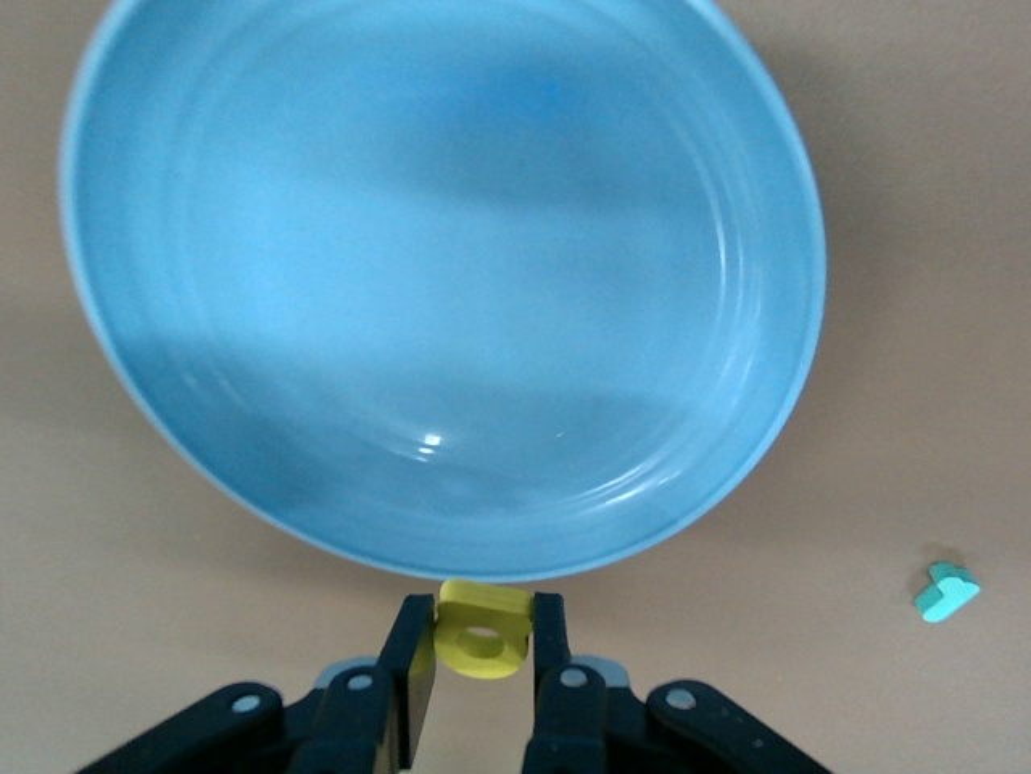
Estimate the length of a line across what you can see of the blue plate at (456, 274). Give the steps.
True size ≈ 19.4 cm
Opposite edges: (79, 290), (823, 290)
Size in the image = 823 − 79 = 744 px
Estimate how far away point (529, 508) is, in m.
0.222
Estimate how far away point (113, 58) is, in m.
0.137
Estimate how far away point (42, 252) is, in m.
0.194
